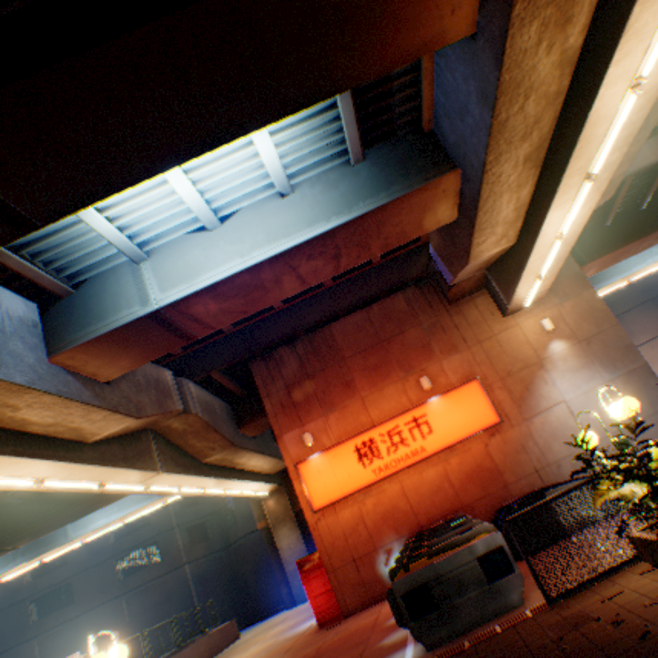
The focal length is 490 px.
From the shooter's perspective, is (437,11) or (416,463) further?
(416,463)

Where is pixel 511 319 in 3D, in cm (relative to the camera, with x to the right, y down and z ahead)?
(645, -35, 1685)

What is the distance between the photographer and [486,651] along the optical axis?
6282mm

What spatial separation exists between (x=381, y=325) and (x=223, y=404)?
24.9ft

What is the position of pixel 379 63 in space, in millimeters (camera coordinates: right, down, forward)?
(771, -3969, 7175)

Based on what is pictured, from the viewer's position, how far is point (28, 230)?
7531mm

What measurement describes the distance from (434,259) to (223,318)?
25.4 feet

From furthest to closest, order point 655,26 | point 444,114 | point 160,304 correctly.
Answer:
1. point 160,304
2. point 444,114
3. point 655,26

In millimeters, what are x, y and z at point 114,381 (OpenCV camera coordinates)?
(-5432, 1302, 12965)

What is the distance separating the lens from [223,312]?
11.9 metres

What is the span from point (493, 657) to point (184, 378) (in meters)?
14.0

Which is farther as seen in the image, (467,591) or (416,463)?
(416,463)

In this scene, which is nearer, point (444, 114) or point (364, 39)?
point (364, 39)

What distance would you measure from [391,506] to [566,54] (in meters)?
13.1

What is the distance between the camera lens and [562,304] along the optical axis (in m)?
16.7

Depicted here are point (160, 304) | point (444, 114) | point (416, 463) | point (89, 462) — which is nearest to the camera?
point (444, 114)

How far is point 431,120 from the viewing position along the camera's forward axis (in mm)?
10572

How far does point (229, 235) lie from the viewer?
1096 cm

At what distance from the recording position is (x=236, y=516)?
41.3 meters

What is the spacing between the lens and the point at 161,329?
452 inches

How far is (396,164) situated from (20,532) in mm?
21571

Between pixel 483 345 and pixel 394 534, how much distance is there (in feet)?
22.4

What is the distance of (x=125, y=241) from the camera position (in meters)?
10.3
